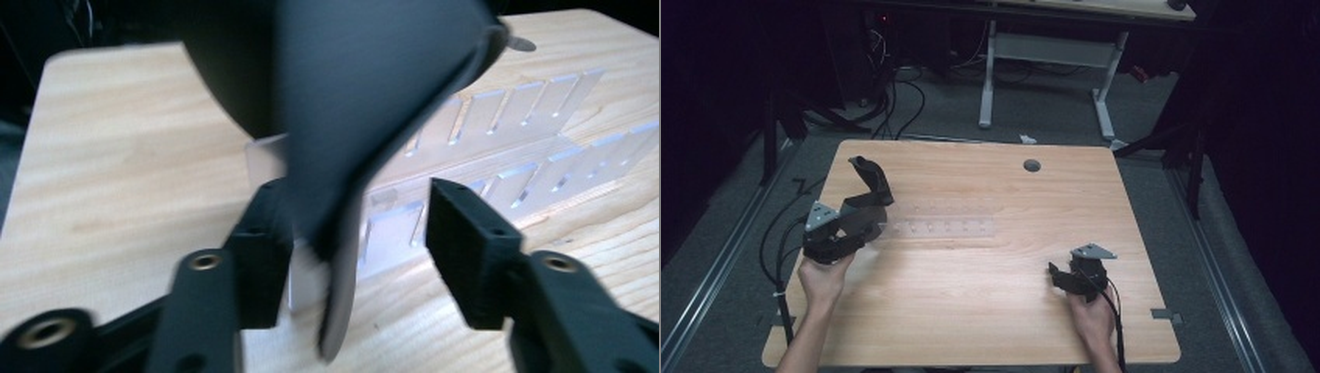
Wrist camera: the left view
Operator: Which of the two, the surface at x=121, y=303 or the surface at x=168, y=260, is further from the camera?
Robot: the surface at x=168, y=260
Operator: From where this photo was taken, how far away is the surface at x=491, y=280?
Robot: about 7.7 cm
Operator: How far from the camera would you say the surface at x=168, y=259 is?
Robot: about 24.3 cm
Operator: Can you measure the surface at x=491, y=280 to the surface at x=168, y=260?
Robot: about 22.7 cm
